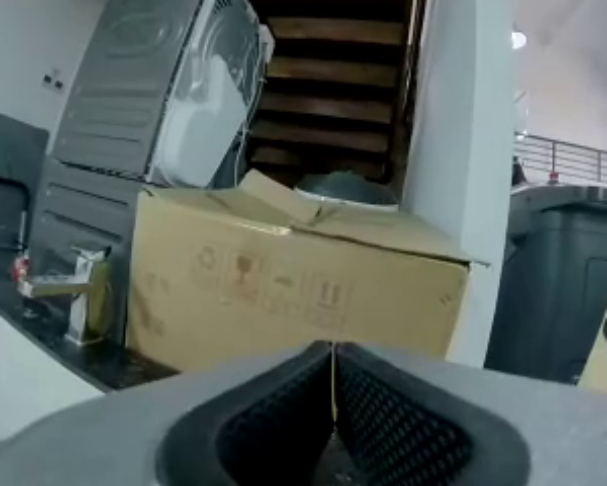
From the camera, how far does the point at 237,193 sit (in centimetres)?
89.6

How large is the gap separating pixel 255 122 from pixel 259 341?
7.681 feet

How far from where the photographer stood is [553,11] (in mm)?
2664

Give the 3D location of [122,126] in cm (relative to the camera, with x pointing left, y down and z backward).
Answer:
(55.8, -33.4, -82.4)

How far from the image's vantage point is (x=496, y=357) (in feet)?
2.486

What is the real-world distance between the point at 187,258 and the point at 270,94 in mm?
2035

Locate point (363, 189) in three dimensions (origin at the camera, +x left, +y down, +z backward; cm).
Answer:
(-26.3, -23.5, -131.5)

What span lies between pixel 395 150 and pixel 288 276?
6.569 feet

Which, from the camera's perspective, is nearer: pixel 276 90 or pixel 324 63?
pixel 324 63

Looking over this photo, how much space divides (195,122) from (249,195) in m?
0.279

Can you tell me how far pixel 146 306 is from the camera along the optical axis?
1.644 ft

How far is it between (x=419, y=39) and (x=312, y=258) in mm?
1745

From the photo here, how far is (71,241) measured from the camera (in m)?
0.865

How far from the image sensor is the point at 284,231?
0.399 m

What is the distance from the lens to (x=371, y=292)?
1.228 ft

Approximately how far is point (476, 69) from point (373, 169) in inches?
76.16

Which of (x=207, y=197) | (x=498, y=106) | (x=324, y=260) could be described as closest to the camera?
(x=324, y=260)

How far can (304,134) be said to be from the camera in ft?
7.696

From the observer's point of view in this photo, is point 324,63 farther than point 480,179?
Yes

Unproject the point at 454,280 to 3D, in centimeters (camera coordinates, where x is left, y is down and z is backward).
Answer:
(-17.9, 4.9, -34.3)

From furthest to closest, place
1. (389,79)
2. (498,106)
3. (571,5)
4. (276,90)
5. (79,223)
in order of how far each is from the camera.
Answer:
1. (571,5)
2. (276,90)
3. (389,79)
4. (79,223)
5. (498,106)

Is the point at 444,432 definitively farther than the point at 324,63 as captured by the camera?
No

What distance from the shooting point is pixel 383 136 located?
2.190 metres
